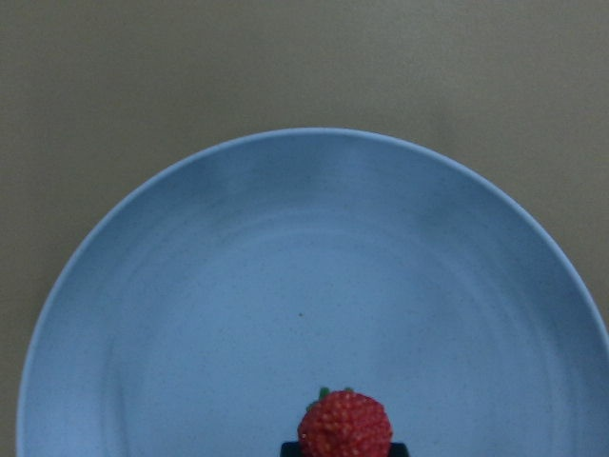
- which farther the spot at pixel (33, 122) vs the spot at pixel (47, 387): spot at pixel (33, 122)
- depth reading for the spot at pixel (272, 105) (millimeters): 203
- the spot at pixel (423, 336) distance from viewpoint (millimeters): 187
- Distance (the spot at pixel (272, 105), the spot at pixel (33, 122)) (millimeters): 114
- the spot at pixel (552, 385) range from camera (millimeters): 171
